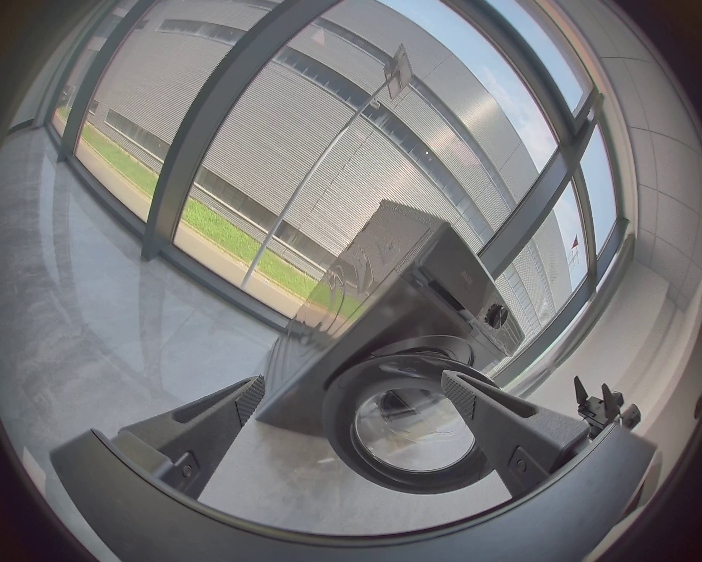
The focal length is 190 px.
At what distance from the camera does point column 224, row 369 appear (centimetres)? -> approx. 63.2 cm
At what distance from the camera does point column 435, row 404 appear (centimetres)? -> approx. 61.0 cm
At what distance from the camera does point column 427, row 292 appear (centimetres)? -> approx. 33.9 cm
At what distance from the camera does point column 503, row 203 appear (centimetres)? -> approx. 83.7 cm
At what distance from the camera does point column 403, row 336 appear (centimetres)? -> approx. 39.3 cm
At what distance from the camera does point column 437, row 125 appear (centimetres)? -> approx. 66.4 cm
